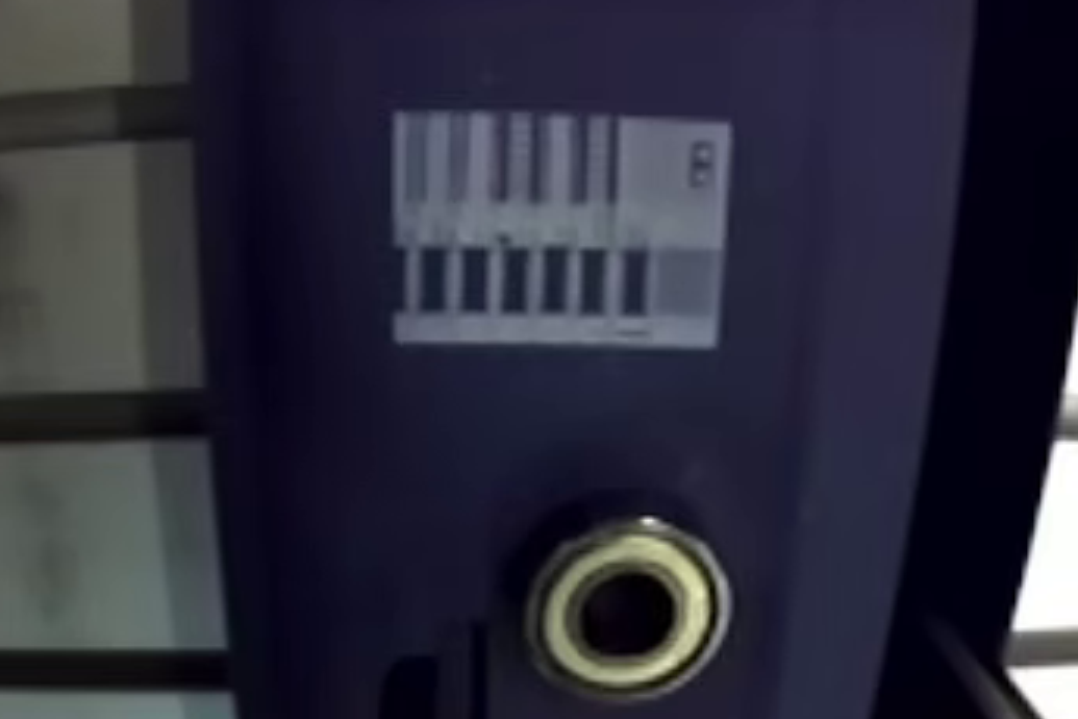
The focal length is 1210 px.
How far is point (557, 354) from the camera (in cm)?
18.5
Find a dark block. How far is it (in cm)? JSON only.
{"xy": [792, 314], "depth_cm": 18.4}
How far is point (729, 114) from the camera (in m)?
0.169
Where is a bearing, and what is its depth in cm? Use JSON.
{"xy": [629, 608], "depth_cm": 20.2}
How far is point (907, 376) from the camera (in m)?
0.189
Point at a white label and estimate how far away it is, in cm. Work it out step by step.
Pixel: (560, 229)
Endpoints: (393, 226), (727, 232)
Size in pixels = √((727 − 393)² + (232 − 226)²) = 334 px
Actual size ≈ 5.1 cm
Depth = focal length × actual size ÷ size in pixels = 1210 × 5.1 ÷ 334 = 18.5 cm
